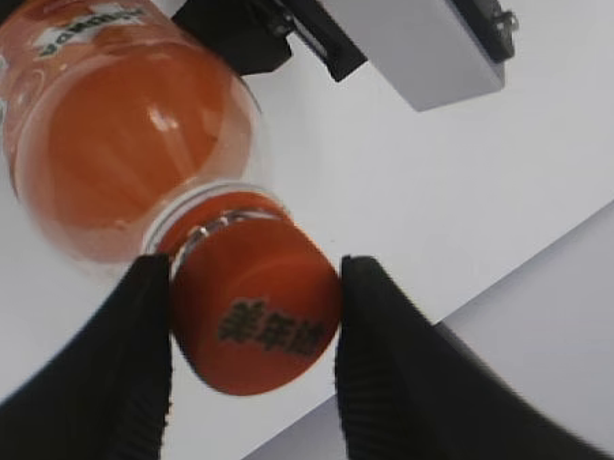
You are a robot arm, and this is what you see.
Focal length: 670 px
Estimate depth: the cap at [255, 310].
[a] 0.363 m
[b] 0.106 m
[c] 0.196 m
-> [b] 0.106 m
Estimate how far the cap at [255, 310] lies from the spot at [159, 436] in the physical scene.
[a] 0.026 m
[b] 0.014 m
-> [a] 0.026 m
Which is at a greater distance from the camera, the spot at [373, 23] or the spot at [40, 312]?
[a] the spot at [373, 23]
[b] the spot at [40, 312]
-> [b] the spot at [40, 312]
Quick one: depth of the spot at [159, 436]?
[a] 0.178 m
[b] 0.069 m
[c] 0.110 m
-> [c] 0.110 m
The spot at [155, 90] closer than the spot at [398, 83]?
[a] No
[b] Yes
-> [b] Yes
